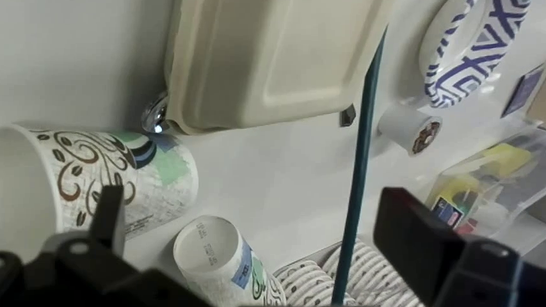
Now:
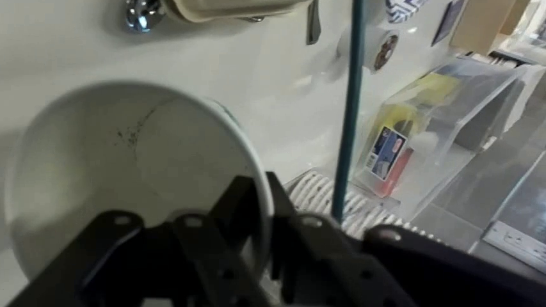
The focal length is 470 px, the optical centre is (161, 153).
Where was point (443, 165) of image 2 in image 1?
[511, 238]
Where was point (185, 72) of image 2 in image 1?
[205, 158]
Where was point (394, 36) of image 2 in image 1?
[435, 123]
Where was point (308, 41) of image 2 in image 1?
[343, 124]
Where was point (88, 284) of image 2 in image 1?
on the gripper
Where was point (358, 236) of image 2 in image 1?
out of view
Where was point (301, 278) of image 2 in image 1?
on the gripper
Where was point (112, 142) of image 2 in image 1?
hidden
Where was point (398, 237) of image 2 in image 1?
on the gripper
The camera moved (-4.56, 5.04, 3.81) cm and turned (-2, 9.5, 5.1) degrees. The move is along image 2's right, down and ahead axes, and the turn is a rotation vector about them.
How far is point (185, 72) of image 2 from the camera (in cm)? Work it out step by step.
Same point in image 1: (205, 158)
Lens distortion: small
With the camera's turn undone = (205, 158) rotated by (2, -9.5, -5.1) degrees = (127, 141)
Parallax in y = 141 − 72 = 69 px
Pixels from centre = 141 − 153 = -12 px
Depth = (focal length × move down − pixels from centre × move ahead) ÷ parallax = (470 × 5.04 − (-12) × 3.81) ÷ 69 = (2368.8 − (-45.72)) ÷ 69 = 2414.52 ÷ 69 = 35.0 cm
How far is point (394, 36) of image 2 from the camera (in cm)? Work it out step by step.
Same point in image 1: (435, 123)
Lens distortion: small
With the camera's turn undone = (435, 123) rotated by (2, -9.5, -5.1) degrees = (336, 90)
Parallax in x = 336 − 394 = -58 px
Pixels from centre = 336 − 161 = 175 px
Depth = (focal length × move right − pixels from centre × move ahead) ÷ parallax = (470 × (-4.56) − 175 × 3.81) ÷ (-58) = (-2143.2 − 666.75) ÷ (-58) = -2809.95 ÷ (-58) = 48.4 cm
